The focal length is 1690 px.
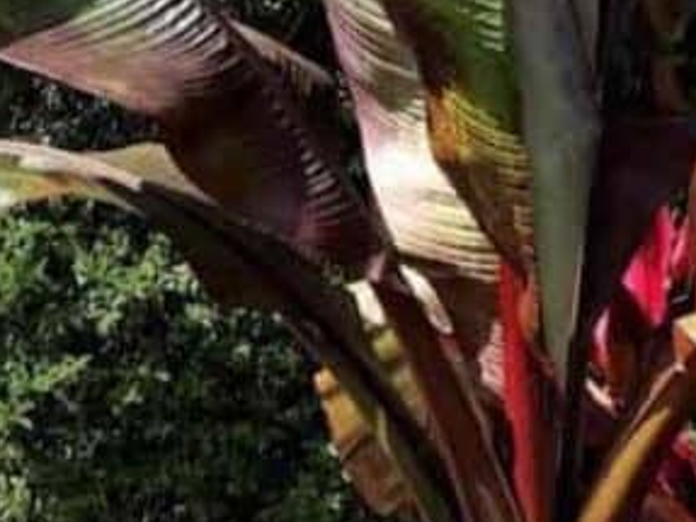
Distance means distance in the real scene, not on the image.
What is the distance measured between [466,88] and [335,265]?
46 centimetres

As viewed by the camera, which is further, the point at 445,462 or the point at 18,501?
the point at 18,501

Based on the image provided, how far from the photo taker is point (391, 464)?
125 inches

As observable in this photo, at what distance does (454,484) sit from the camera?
9.17 feet

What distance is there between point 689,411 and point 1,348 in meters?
4.88

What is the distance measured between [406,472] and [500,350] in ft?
0.86

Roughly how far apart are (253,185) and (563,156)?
0.54m

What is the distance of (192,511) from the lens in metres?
7.26

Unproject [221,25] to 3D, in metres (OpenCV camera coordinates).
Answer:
(-0.21, -0.40, 2.89)

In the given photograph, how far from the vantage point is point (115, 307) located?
686 cm

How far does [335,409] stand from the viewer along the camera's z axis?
334 centimetres

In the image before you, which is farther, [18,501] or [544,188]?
[18,501]

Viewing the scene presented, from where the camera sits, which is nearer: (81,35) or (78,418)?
(81,35)

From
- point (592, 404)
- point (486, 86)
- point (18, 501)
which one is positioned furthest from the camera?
point (18, 501)

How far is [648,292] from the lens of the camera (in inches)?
117

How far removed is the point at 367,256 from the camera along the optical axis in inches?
108

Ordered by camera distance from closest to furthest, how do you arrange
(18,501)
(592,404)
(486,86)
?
(486,86) < (592,404) < (18,501)

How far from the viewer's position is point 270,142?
9.16 feet

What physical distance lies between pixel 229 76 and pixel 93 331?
4.33m

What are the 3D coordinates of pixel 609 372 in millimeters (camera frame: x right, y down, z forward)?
(462, 196, 2955)

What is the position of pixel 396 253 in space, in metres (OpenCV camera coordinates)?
(0.08, -0.01, 2.78)

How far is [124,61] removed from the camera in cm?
280

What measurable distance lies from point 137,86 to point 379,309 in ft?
2.15
